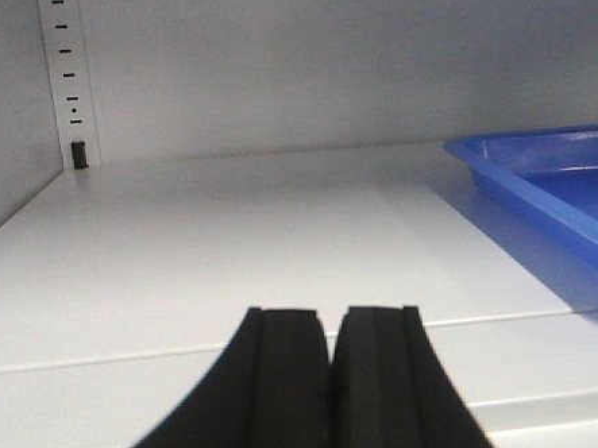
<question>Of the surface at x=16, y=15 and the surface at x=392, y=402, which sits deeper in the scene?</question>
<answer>The surface at x=16, y=15.</answer>
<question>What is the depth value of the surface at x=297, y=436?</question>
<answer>8.6 cm.</answer>
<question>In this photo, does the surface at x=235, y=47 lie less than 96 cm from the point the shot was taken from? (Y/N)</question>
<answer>Y.</answer>
